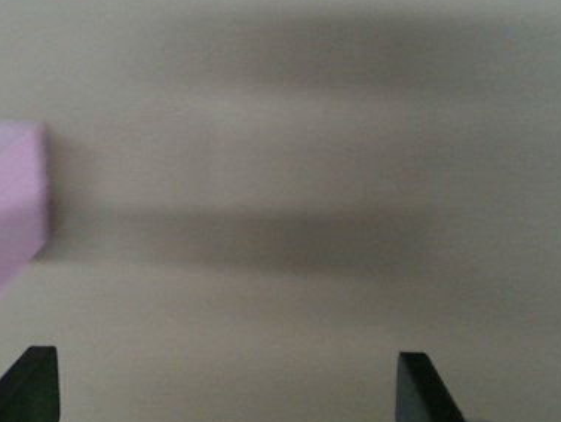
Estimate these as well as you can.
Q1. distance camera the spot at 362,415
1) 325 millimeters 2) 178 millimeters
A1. 1

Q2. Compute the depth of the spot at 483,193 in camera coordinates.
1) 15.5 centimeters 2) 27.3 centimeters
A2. 2

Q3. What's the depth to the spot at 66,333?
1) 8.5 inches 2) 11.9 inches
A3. 2

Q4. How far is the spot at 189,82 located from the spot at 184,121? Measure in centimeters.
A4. 1.8 centimeters.

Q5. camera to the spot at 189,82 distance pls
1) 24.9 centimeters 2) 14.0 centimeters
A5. 1

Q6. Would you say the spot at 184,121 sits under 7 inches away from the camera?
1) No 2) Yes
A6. 1

